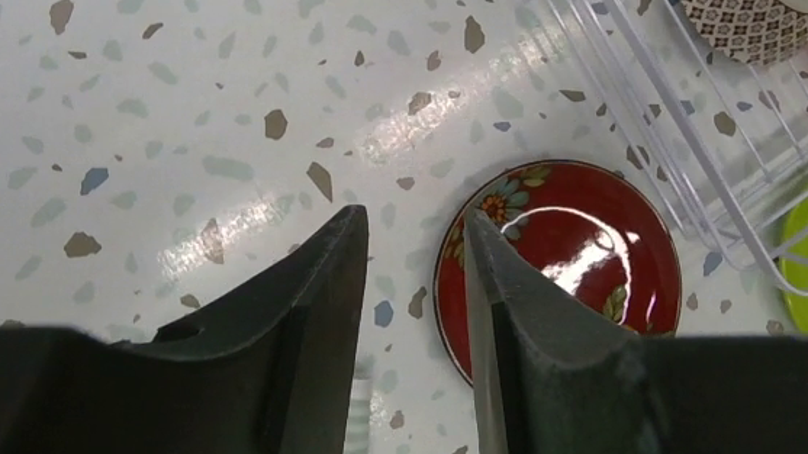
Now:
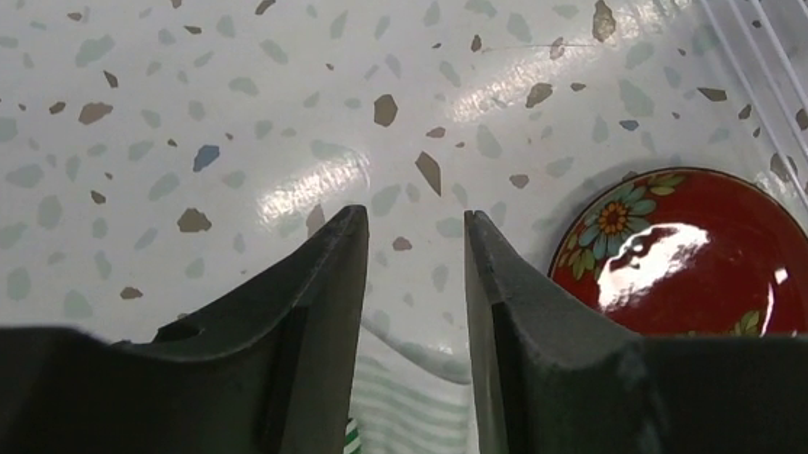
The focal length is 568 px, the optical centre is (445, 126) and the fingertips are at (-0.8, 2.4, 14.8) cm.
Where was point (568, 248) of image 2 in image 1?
[452, 241]
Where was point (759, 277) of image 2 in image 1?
[623, 255]
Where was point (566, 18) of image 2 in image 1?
[440, 33]
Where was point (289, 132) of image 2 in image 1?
[180, 150]
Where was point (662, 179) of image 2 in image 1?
[532, 171]
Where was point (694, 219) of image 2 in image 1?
[563, 207]
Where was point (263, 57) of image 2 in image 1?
[152, 79]
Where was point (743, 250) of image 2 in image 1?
[607, 231]
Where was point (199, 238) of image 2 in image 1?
[88, 262]
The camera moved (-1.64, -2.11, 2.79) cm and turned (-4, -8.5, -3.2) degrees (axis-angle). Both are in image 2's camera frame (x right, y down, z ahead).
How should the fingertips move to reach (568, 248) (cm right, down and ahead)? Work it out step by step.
Same point in image 1: (452, 241)
Lens distortion: small
Corrected for the turn = (452, 241) rotated by (4, 8.5, 3.2) degrees = (531, 204)
Parallax in y = 204 − 248 = -44 px
Pixels from centre = 204 − 126 = 78 px
Depth = (focal length × move down − pixels from centre × move ahead) / parallax = (568 × (-2.11) − 78 × 2.79) / (-44) = (-1198.48 − 217.62) / (-44) = -1416.1 / (-44) = 32.2 cm
Right of the camera = (x − centre x) × depth / focal length = (568 − 445) × 32.2 / 568 = 7.0 cm
Down from the camera = (y − centre y) × depth / focal length = (248 − 126) × 32.2 / 568 = 6.9 cm
From the fingertips = (right, down, depth) − fingertips = (7.0, 6.9, 32.2) − (-0.8, 2.4, 14.8) = (7.8, 4.5, 17.4) cm
Between the fingers? no
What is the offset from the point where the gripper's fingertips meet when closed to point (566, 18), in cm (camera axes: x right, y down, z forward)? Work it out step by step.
Same point in image 1: (440, 33)
Lens distortion: small
Corrected for the turn = (440, 33) rotated by (4, 8.5, 3.2) degrees = (532, -7)
Parallax in x = 532 − 566 = -34 px
Pixels from centre = 532 − 445 = 87 px
Depth = (focal length × move right − pixels from centre × move ahead) / parallax = (568 × (-1.64) − 87 × 2.79) / (-34) = (-931.52 − 242.73) / (-34) = -1174.25 / (-34) = 34.5 cm
Right of the camera = (x − centre x) × depth / focal length = (566 − 445) × 34.5 / 568 = 7.3 cm
Down from the camera = (y − centre y) × depth / focal length = (18 − 126) × 34.5 / 568 = -6.6 cm
From the fingertips = (right, down, depth) − fingertips = (7.3, -6.6, 34.5) − (-0.8, 2.4, 14.8) = (8.1, -9.0, 19.7) cm
Between the fingers? no
